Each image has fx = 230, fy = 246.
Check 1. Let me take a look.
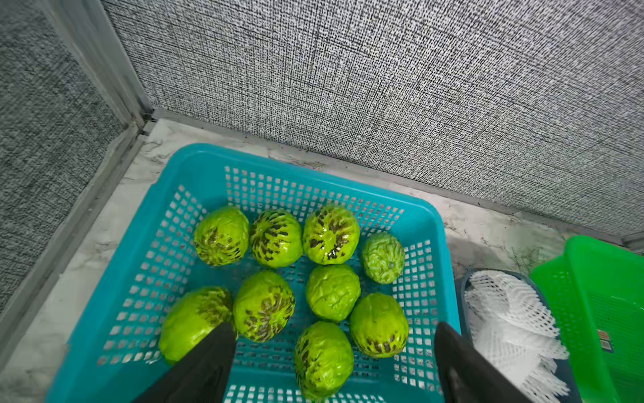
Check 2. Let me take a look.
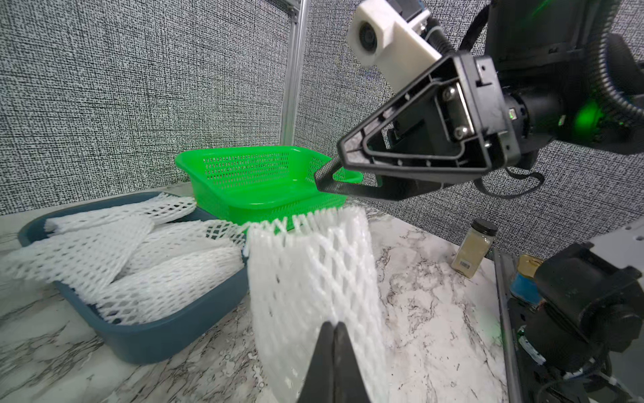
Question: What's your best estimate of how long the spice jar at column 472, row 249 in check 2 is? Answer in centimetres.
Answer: 10.9 cm

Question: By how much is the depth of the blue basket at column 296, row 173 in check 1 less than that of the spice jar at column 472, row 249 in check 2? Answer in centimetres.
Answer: 14.7 cm

